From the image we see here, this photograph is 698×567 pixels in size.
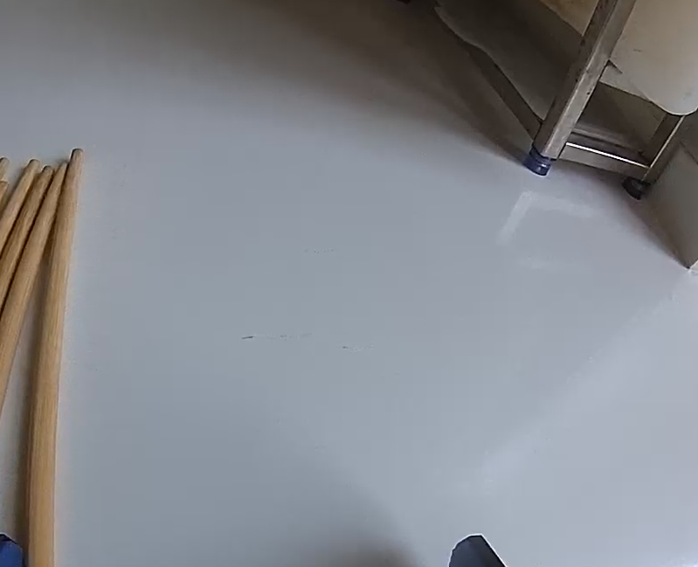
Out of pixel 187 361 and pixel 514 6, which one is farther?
pixel 514 6

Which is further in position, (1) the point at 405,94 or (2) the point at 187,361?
(1) the point at 405,94

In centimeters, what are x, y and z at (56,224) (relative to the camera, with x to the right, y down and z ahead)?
(-9.0, -2.2, 15.2)

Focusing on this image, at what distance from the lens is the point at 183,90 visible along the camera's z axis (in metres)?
0.220

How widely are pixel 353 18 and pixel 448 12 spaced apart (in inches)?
2.34

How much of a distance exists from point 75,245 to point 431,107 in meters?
0.178

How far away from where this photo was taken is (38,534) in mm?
94

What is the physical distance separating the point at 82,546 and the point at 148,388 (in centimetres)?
4.4

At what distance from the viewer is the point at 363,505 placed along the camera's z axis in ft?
0.399

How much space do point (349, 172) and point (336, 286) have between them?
5.8 centimetres

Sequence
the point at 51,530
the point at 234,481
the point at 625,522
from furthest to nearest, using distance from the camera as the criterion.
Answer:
the point at 625,522 → the point at 234,481 → the point at 51,530

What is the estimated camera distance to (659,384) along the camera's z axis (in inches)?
7.04

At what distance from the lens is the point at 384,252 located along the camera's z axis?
7.02 inches

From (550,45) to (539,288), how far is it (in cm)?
21.6

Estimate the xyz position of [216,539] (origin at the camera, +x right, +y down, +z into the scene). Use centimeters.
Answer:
(-2.9, 5.7, 10.7)

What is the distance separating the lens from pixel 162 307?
0.471ft

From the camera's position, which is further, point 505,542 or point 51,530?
point 505,542

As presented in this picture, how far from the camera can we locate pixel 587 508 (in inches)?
5.42

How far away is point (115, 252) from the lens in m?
0.152

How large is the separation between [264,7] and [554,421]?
28.3 cm

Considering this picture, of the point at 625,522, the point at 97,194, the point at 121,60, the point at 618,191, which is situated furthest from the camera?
the point at 618,191

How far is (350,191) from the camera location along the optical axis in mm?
195

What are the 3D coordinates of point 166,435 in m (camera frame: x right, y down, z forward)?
(-0.044, 0.036, 0.120)
